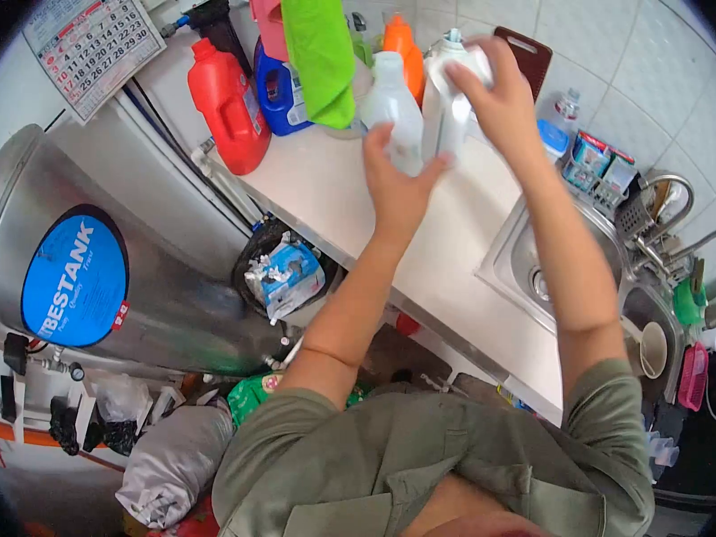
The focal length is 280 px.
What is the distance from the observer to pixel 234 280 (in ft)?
3.160

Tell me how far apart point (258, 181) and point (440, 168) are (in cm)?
60.9

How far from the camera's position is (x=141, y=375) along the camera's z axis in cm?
91.1

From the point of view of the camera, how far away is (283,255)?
3.388ft

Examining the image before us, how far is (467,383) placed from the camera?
1.158 meters

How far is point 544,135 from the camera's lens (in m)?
0.492

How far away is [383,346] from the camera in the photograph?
48.08 inches

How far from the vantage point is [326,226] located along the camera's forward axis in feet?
2.591

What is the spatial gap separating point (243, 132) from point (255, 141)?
0.156ft

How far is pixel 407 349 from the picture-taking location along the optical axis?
1225 millimetres

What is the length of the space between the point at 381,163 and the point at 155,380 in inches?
54.18

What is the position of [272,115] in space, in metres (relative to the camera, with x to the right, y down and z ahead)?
(-0.231, -0.413, 0.637)

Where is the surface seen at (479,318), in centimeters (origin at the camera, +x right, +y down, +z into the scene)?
(23.7, 9.6, 49.7)

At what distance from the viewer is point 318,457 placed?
0.591 ft

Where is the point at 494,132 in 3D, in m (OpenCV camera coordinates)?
(0.119, -0.121, 0.200)
